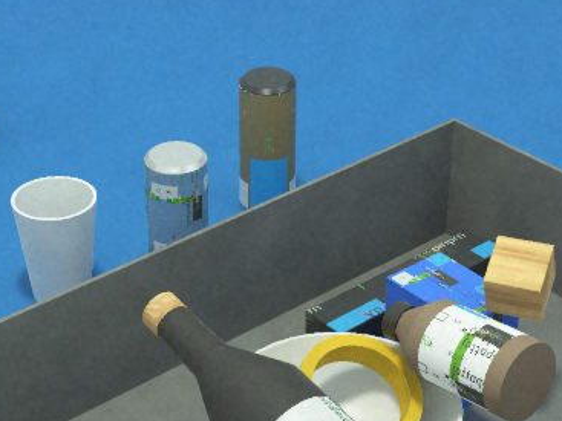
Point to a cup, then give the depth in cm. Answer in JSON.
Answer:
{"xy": [58, 239], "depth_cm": 124.7}

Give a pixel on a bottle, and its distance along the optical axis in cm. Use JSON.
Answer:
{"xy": [473, 355], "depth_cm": 104.9}

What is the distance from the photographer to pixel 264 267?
1240 millimetres

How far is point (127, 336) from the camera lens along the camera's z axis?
1.163 m

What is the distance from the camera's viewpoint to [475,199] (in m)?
1.348

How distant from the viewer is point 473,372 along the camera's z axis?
104.7 cm

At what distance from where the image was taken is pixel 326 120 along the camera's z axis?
1590 millimetres

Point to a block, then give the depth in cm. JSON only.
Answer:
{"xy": [519, 277], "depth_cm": 111.1}

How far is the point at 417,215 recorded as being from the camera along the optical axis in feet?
4.441

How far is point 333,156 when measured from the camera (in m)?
1.522

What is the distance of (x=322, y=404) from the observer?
975 mm
